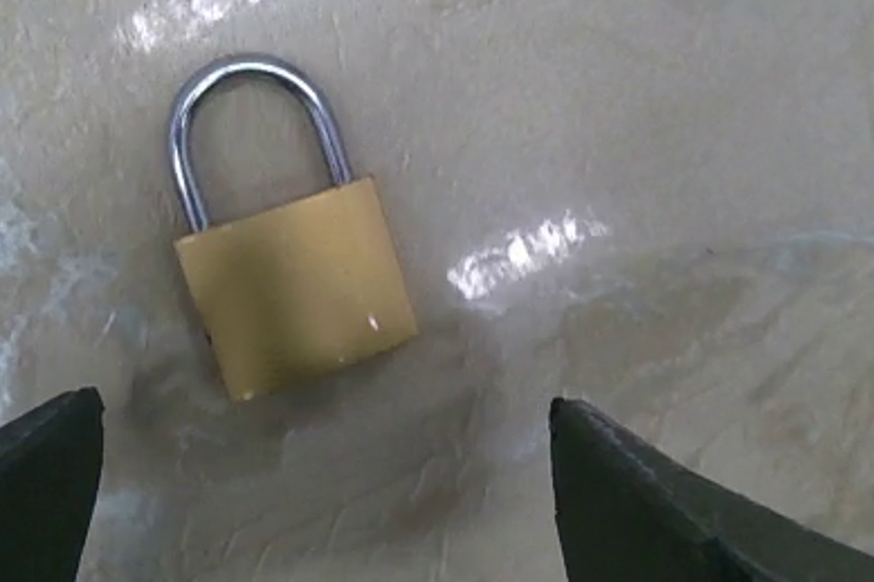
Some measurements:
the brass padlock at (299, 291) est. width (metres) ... 0.036
